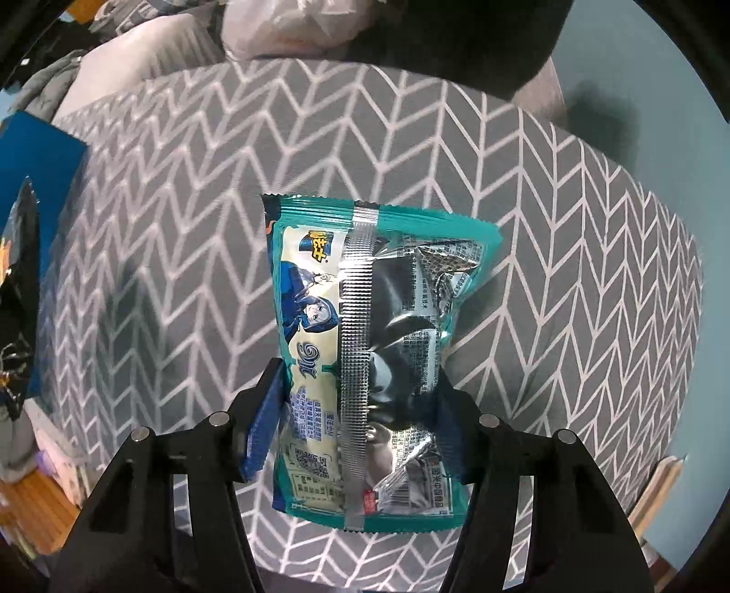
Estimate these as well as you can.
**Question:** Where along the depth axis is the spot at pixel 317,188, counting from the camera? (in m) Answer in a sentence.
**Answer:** The spot at pixel 317,188 sits about 0.129 m away.

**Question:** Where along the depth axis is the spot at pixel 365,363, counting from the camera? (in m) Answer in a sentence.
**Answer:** The spot at pixel 365,363 sits about 0.085 m away.

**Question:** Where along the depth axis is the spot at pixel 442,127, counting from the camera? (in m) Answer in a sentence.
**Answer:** The spot at pixel 442,127 sits about 0.125 m away.

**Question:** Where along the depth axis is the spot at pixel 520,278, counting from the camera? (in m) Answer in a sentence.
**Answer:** The spot at pixel 520,278 sits about 0.123 m away.

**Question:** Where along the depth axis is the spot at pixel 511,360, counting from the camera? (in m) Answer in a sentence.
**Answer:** The spot at pixel 511,360 sits about 0.123 m away.

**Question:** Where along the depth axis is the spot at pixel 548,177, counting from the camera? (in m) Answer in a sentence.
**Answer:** The spot at pixel 548,177 sits about 0.121 m away.

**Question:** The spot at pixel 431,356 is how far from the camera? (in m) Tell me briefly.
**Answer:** Somewhere near 0.087 m.

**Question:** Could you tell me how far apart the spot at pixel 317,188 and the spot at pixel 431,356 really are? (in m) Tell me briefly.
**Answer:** Straight line: 0.093 m.

